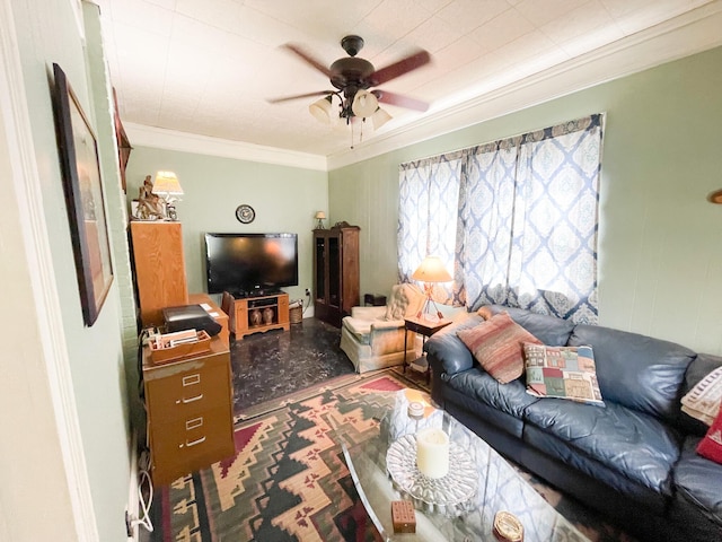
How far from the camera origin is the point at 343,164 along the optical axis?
183 inches

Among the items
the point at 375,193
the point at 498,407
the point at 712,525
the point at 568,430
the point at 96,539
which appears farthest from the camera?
the point at 375,193

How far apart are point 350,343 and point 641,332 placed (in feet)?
7.92

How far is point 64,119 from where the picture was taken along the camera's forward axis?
30.4 inches

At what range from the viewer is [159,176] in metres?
2.75

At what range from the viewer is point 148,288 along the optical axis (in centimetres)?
228

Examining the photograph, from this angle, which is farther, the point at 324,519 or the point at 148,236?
the point at 148,236

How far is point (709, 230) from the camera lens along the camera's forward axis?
1.73m

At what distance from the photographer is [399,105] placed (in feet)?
8.04

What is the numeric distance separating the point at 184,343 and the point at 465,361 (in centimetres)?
190

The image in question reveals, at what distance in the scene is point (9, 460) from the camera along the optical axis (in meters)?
0.52

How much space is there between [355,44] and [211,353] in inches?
83.7

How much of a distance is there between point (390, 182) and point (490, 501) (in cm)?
334

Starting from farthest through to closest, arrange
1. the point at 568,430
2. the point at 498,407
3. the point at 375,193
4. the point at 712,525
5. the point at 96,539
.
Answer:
the point at 375,193
the point at 498,407
the point at 568,430
the point at 712,525
the point at 96,539

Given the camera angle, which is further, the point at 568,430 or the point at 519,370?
the point at 519,370

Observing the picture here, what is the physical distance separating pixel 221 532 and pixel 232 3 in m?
2.72

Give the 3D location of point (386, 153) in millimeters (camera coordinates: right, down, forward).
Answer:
(331, -1536, 3828)

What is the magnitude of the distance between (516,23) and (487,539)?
2575 millimetres

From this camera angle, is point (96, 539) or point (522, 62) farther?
point (522, 62)

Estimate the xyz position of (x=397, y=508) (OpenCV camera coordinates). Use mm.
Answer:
(141, 912, 1128)

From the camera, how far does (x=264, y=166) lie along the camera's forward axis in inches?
176

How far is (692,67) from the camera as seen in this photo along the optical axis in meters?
1.72

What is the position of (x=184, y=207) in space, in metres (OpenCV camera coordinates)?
(-2.36, -0.85, 3.93)
